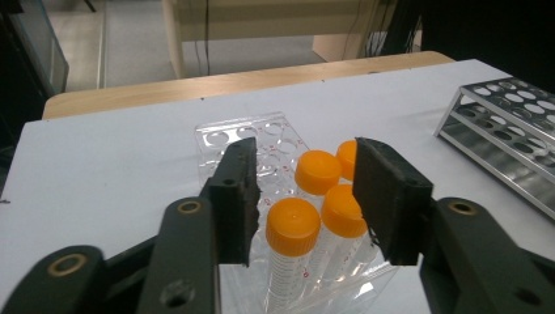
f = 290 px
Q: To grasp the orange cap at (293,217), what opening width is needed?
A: 2.0cm.
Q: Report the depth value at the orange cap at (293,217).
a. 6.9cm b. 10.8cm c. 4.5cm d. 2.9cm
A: b. 10.8cm
